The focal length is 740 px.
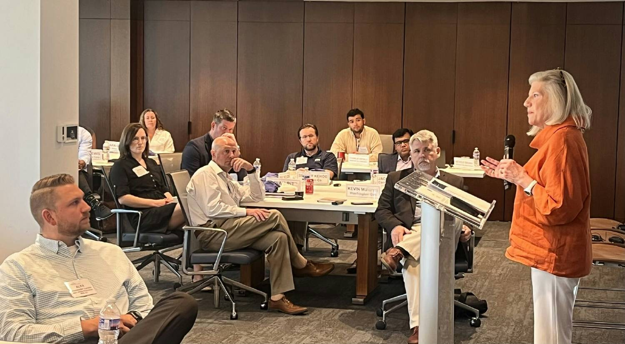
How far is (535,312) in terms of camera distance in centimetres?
357

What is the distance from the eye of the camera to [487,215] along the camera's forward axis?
3043mm

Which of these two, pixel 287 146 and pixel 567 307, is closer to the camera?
pixel 567 307

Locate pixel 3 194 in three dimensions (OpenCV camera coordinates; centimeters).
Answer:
(-175, 13, 421)

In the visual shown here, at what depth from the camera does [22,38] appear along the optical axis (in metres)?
4.12

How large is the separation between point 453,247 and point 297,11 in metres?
7.68

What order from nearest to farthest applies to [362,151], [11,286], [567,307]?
[11,286]
[567,307]
[362,151]

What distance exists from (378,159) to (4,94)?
4.64m

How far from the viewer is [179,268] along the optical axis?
636 centimetres

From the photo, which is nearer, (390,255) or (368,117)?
(390,255)

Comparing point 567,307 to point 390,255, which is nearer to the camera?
point 567,307

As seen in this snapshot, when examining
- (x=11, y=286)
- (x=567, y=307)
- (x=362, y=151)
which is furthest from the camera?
(x=362, y=151)

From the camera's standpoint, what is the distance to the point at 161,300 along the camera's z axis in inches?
121

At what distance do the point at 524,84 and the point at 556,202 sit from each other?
22.9 feet

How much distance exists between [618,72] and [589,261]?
700 cm

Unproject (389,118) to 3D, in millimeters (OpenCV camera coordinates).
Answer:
(1080, -755, 10414)

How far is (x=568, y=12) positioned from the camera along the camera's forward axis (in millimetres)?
9766

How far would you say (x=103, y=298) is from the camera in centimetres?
320

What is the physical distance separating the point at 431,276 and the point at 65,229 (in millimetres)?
1618

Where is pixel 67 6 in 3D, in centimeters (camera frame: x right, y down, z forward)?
(-145, -98, 440)

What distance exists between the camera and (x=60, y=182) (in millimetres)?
3199

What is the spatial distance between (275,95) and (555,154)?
7621 mm

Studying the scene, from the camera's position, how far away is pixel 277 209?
18.7 ft
